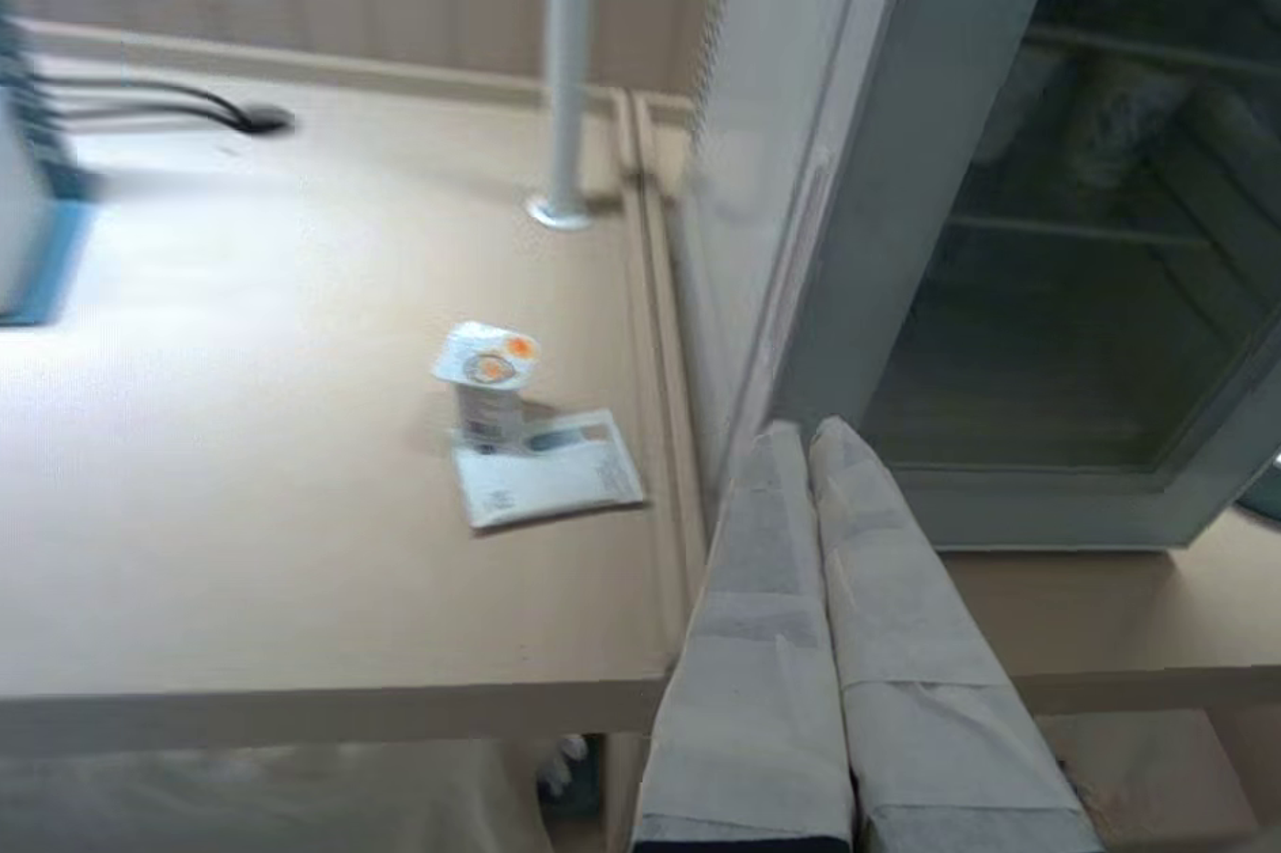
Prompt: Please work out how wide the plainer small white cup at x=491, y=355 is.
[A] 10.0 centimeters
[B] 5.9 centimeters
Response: B

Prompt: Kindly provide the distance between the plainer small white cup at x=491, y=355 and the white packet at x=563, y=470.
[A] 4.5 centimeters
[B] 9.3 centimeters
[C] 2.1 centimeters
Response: B

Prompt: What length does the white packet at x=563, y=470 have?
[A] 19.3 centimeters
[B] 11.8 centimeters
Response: B

